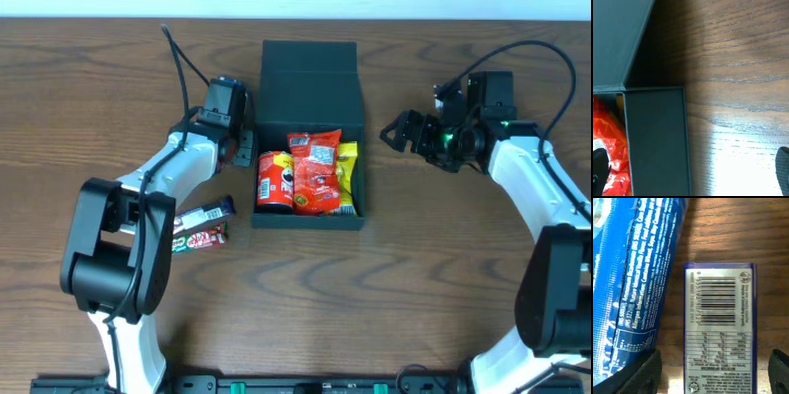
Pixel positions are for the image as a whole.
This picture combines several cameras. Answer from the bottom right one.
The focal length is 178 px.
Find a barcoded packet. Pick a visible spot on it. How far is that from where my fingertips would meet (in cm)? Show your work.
Where the fingertips would meet: pixel (711, 359), depth ≈ 9.5 cm
Barcoded packet: pixel (720, 307), depth ≈ 9.1 cm
Ahead = object depth − fingertip depth = 9.1 − 9.5 = -0.4 cm
Right of the fingertips ≈ 0.4 cm
Down from the fingertips ≈ -2.8 cm
Straight-line distance = √(ahead² + right² + down²) = √((-0.4)² + 0.4² + (-2.8)²) = 2.9 cm
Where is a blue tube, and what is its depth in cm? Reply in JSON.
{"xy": [620, 296], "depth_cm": 7.6}
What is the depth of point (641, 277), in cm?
7.7
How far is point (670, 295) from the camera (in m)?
0.12
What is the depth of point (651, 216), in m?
0.07
